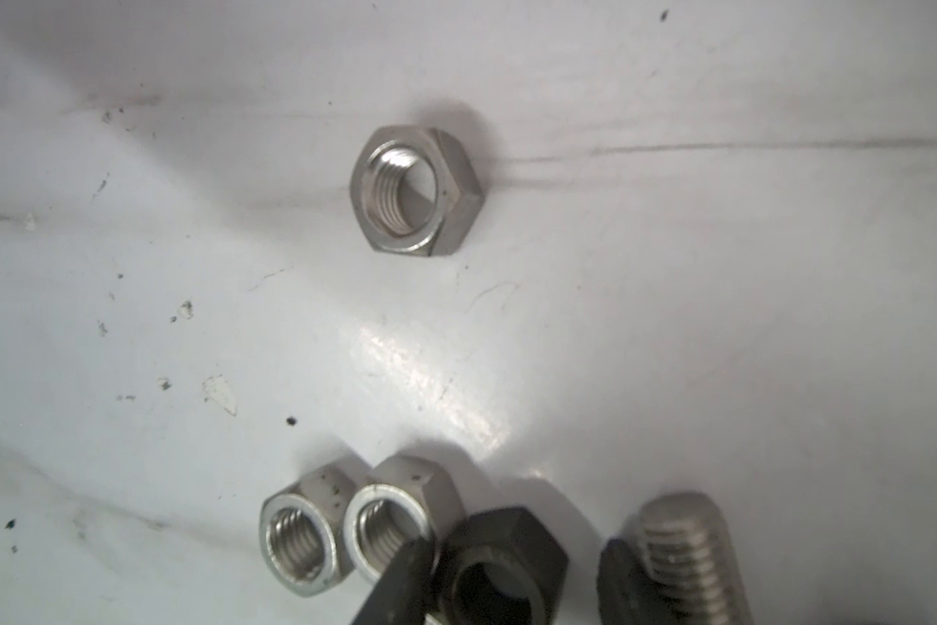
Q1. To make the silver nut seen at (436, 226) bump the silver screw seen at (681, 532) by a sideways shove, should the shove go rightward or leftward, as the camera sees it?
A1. rightward

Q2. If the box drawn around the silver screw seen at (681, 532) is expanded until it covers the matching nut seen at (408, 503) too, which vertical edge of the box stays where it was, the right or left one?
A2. right

